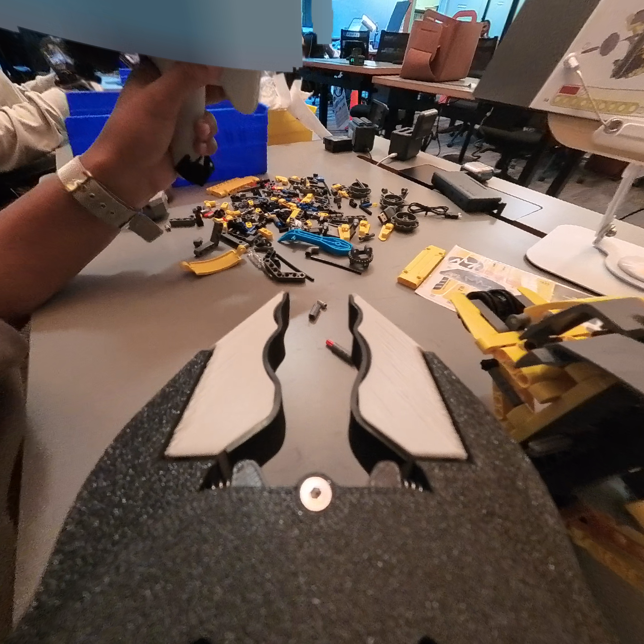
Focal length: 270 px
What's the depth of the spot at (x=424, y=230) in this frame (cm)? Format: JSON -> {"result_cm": 38.9}
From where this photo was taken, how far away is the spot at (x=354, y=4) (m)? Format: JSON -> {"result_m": 4.870}
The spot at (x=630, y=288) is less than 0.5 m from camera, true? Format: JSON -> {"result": true}
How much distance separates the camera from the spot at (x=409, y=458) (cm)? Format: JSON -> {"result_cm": 6.3}
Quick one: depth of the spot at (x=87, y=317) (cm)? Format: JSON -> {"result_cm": 24.7}
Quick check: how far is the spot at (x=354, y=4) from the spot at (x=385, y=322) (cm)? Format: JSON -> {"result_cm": 746.5}
